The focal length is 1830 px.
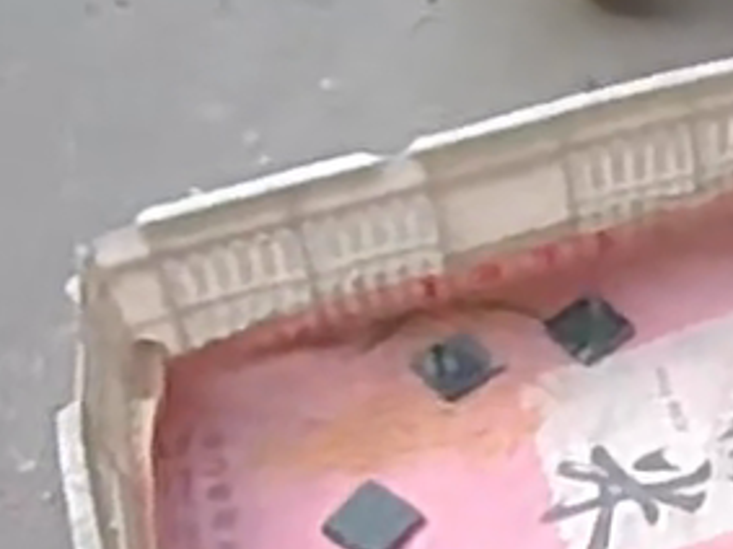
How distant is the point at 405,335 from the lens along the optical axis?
1348 millimetres

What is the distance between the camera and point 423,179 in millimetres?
1255

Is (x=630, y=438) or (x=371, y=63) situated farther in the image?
(x=371, y=63)

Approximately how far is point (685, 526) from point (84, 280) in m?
0.417

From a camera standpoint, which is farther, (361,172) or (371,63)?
(371,63)

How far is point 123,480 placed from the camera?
1.143 meters

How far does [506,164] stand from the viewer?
126.5 centimetres

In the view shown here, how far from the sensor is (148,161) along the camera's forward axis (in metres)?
1.435

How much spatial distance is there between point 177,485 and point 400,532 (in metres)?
0.147

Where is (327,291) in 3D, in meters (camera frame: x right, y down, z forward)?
(-0.026, 0.012, 1.307)

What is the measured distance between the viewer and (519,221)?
1308 millimetres

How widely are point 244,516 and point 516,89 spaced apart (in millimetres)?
449

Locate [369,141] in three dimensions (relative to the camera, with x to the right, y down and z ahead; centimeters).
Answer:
(0.3, -10.4, 143.8)

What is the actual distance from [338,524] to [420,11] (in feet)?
1.600

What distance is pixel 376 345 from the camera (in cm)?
135.6

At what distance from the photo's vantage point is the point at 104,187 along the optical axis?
1.418 m

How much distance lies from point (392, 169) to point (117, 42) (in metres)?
0.351

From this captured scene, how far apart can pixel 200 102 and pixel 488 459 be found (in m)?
0.403

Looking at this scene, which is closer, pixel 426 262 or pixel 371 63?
pixel 426 262

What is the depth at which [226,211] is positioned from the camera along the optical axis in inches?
48.43

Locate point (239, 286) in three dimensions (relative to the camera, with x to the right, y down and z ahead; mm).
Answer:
(-85, 8, 1280)
